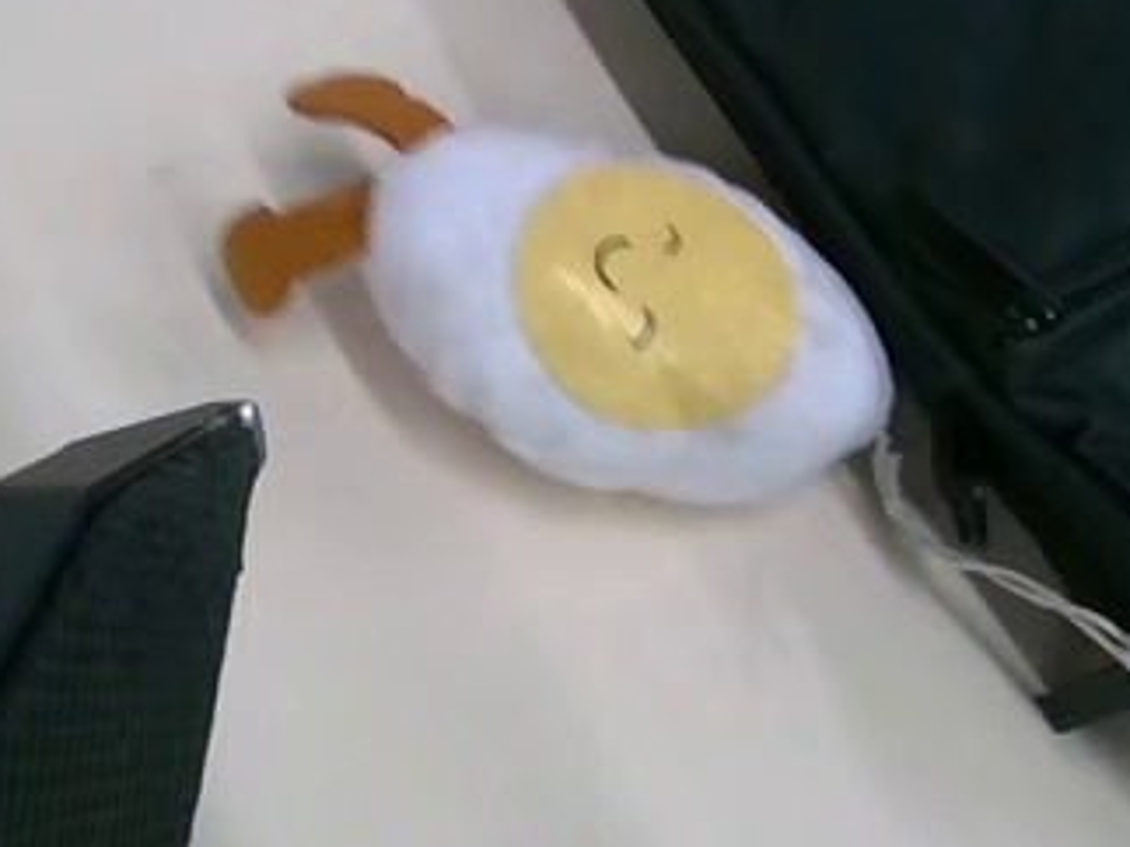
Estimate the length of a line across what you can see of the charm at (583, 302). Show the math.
Actual size ≈ 10.4 cm
Endpoints: (343, 188), (874, 440)
Size in pixels = √((874 − 343)² + (440 − 188)²) = 588 px
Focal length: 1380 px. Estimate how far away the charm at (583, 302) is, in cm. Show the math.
Distance from the camera = focal length × actual size ÷ size in pixels = 1380 × 10.4 ÷ 588 = 24.4 cm
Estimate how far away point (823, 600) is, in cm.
24.3
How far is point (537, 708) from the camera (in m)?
0.23
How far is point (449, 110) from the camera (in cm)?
29.2
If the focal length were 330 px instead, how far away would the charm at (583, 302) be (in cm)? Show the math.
Distance from the camera = focal length × actual size ÷ size in pixels = 330 × 10.4 ÷ 588 = 5.8 cm
